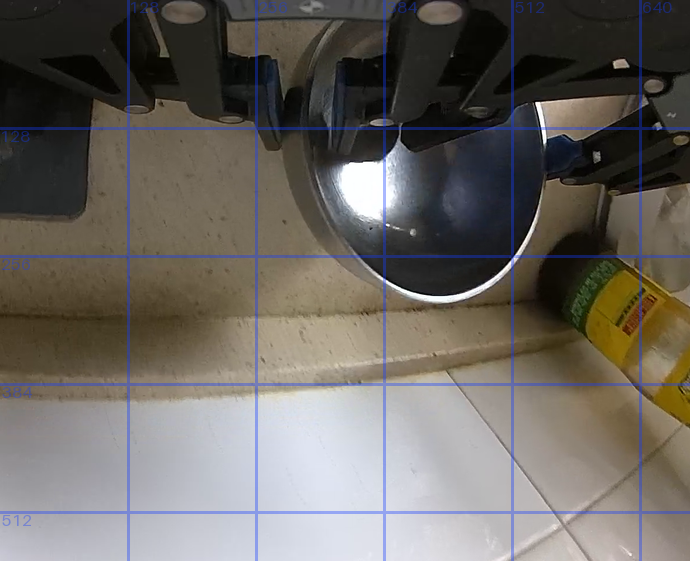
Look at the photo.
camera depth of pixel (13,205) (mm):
142
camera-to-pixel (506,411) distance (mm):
243
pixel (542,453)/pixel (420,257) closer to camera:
pixel (420,257)
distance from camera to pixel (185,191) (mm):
180
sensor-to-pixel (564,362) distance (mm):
303
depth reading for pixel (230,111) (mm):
92
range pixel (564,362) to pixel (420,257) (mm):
214
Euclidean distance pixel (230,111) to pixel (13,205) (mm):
124
